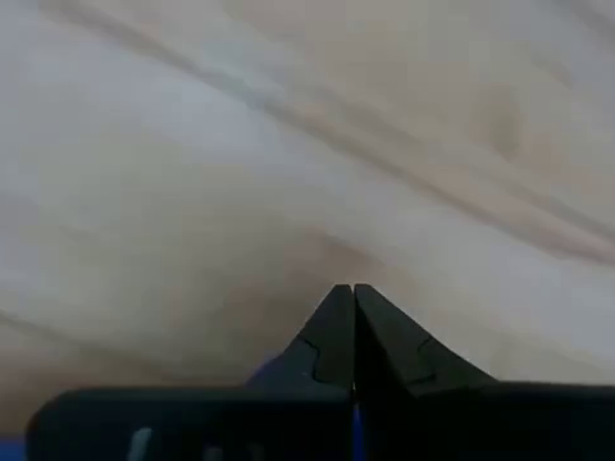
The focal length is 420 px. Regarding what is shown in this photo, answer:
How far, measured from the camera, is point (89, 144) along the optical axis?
110 mm

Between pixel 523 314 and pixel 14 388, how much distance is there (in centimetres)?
14.9

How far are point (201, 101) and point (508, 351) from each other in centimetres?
12.0

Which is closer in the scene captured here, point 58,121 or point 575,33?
point 58,121

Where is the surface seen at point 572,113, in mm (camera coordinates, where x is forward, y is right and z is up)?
(131, 84, 37)

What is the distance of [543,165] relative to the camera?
0.130 meters

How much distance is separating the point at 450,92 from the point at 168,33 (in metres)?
0.082

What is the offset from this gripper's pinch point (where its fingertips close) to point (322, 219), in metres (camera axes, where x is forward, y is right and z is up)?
(0.011, -0.007, 0.022)

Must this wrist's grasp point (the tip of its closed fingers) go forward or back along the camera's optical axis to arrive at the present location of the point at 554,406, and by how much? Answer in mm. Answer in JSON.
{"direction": "back", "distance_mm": 75}

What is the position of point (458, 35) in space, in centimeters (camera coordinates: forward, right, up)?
(12.4, 4.5, 5.8)

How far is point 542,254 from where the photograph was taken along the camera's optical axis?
0.132m

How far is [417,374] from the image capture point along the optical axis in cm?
6.2

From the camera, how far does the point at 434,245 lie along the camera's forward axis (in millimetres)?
126

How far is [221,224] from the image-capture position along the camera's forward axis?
11.6 cm

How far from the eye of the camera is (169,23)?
0.366 ft

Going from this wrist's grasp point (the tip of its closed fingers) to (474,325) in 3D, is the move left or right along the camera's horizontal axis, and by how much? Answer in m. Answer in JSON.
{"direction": "right", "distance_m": 0.041}

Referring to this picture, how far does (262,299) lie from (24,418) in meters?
0.071

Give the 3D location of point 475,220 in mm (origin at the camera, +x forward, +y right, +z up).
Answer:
(127, 52, 3)

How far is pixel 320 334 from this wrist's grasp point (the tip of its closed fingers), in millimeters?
35

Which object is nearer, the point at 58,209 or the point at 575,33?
the point at 58,209

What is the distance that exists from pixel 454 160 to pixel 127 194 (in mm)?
94

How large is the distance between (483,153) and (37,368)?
0.141 m

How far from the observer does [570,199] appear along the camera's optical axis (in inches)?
5.21

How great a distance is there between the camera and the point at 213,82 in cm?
11.4
